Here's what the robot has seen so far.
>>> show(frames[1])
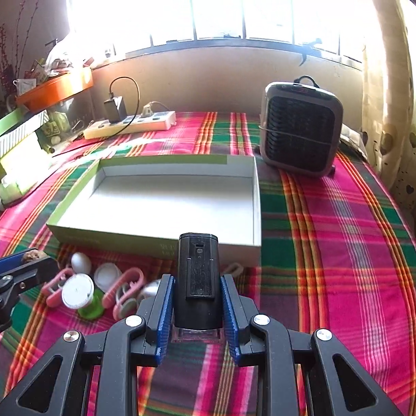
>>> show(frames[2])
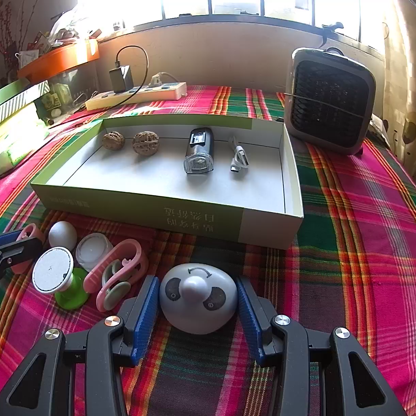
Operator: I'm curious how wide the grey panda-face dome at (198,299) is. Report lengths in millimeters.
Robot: 43 millimetres.
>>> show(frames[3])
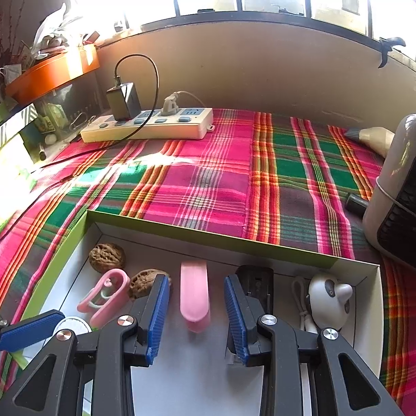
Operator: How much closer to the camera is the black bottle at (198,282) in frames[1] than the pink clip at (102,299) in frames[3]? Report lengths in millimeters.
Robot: 33 millimetres.
